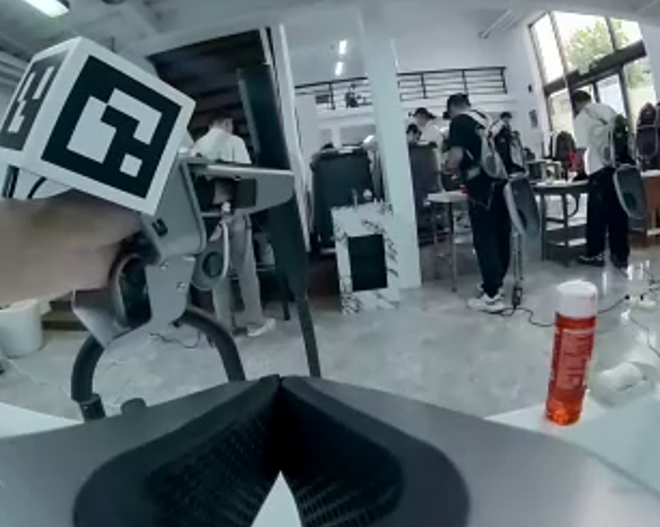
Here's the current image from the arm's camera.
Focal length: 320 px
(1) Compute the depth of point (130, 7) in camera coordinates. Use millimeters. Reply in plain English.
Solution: Looking through the camera, point (130, 7) is about 2523 millimeters away.
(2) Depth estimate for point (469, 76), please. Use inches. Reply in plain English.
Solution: The distance from the camera to point (469, 76) is 258.0 inches.
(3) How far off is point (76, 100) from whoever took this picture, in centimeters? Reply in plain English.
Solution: Along the camera's viewing axis, point (76, 100) is 12.4 centimeters out.
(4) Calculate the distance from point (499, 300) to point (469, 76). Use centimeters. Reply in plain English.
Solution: The Euclidean distance from point (499, 300) to point (469, 76) measures 581.1 centimeters.
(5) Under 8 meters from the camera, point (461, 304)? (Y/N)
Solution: Y
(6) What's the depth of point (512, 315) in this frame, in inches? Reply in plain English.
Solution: Point (512, 315) sits 121.1 inches from the camera.
